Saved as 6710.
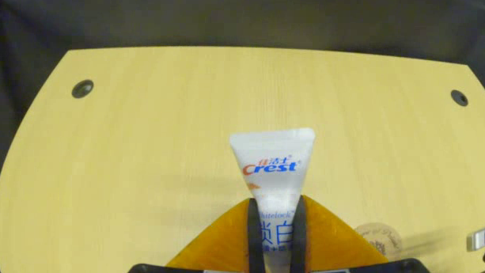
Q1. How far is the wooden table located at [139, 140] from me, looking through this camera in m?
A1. 0.442

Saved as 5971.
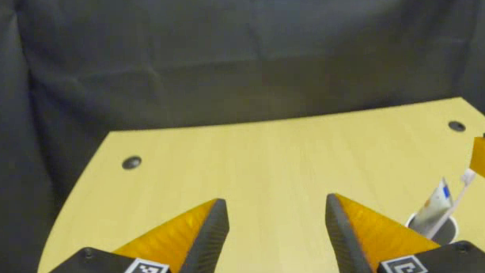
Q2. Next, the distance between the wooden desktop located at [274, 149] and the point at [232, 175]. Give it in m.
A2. 0.143

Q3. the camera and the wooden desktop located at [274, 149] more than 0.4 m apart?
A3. Yes.

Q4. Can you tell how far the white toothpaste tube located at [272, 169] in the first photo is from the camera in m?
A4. 0.138

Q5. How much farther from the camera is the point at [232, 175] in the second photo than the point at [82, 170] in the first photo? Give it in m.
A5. 0.212

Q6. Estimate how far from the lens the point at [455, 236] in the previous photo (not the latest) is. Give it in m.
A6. 0.294

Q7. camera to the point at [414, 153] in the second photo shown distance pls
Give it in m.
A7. 0.547

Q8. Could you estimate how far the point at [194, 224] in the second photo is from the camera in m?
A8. 0.120

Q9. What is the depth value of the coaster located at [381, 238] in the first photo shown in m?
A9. 0.321

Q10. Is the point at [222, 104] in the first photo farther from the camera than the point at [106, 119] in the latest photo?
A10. No.

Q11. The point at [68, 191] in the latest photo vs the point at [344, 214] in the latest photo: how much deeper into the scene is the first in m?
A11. 0.915

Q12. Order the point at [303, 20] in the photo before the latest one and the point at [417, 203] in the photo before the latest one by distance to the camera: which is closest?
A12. point at [417, 203] in the photo before the latest one

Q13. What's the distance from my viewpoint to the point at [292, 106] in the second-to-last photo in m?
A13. 0.485

